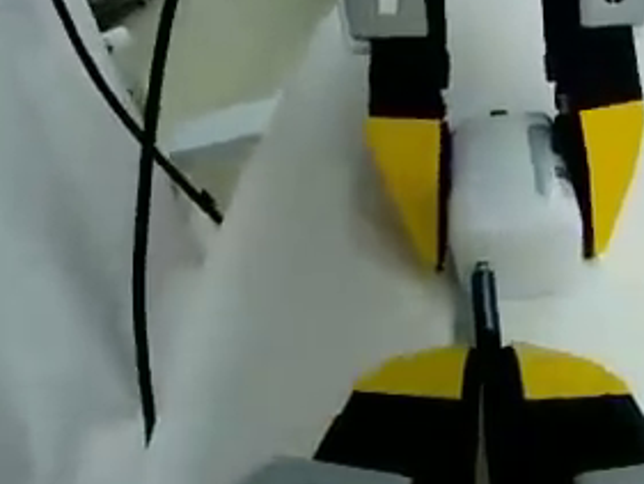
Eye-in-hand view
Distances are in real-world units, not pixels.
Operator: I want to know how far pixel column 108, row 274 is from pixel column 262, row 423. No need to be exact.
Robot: approx. 139 mm
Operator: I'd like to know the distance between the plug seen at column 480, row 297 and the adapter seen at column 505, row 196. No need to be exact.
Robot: approx. 28 mm
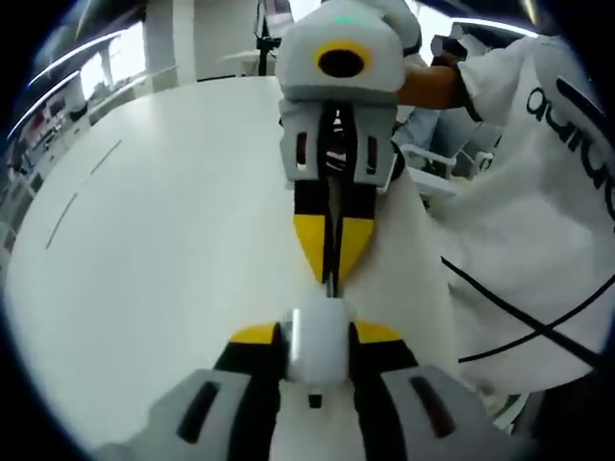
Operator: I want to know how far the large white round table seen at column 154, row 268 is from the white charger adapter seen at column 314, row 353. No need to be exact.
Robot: approx. 151 mm
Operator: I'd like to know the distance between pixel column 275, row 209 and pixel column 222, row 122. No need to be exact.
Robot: approx. 234 mm
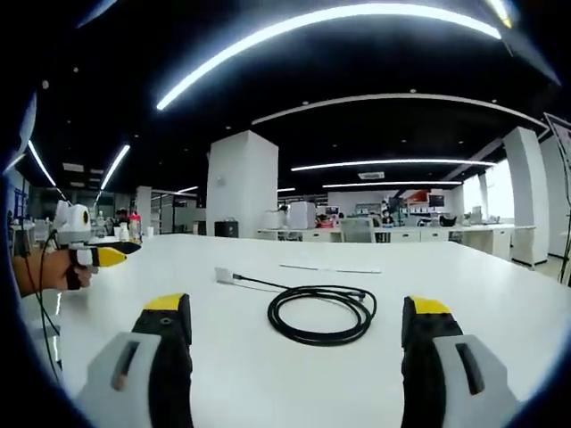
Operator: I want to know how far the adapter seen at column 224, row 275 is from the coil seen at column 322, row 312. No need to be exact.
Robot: approx. 235 mm
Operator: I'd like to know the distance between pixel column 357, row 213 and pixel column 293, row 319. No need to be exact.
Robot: approx. 5740 mm
